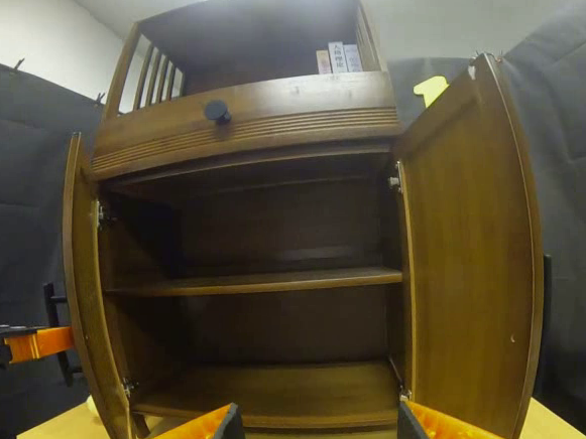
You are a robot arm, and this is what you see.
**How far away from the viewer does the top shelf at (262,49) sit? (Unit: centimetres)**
roughly 80 cm

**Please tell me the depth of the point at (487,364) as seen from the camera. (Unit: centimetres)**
roughly 20 cm

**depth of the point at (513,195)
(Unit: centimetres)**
roughly 18 cm

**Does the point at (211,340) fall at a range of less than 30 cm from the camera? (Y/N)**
N

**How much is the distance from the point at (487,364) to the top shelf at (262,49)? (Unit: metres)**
roughly 0.95 m

